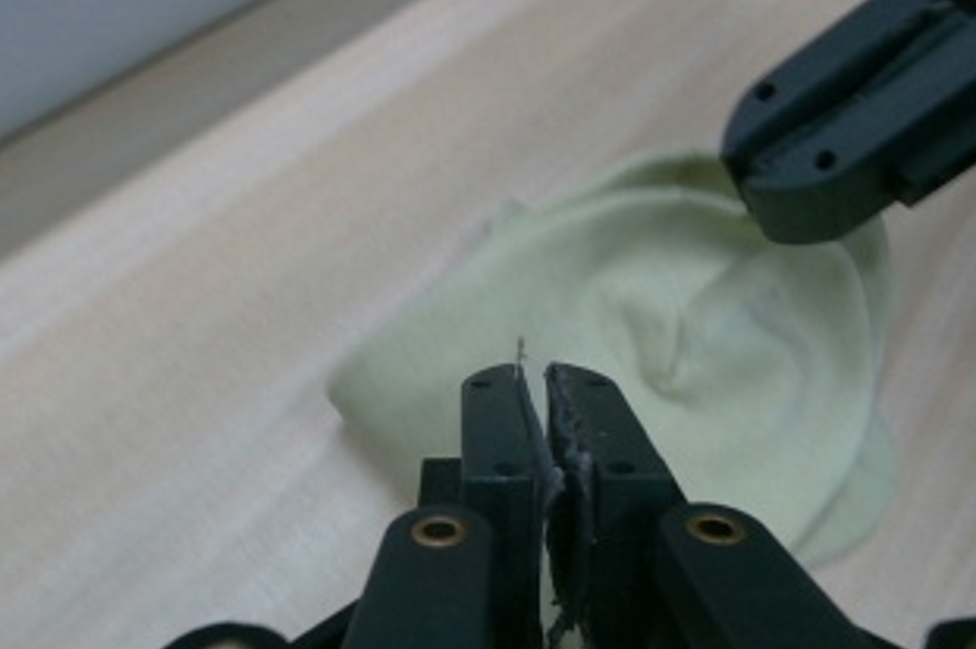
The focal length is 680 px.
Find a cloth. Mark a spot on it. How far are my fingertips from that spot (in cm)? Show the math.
Where the fingertips would meet: at (538, 418), depth ≈ 11.4 cm
Cloth: at (638, 286), depth ≈ 14.2 cm
Forward = object depth - fingertip depth = 14.2 - 11.4 = 2.8 cm
Right of the fingertips ≈ 2.3 cm
Down from the fingertips ≈ -2.6 cm
Total distance = √(forward² + right² + down²) = √(2.8² + 2.3² + (-2.6)²) = 4.5 cm
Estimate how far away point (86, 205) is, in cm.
16.3
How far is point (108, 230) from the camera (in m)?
0.16
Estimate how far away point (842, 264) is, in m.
0.16
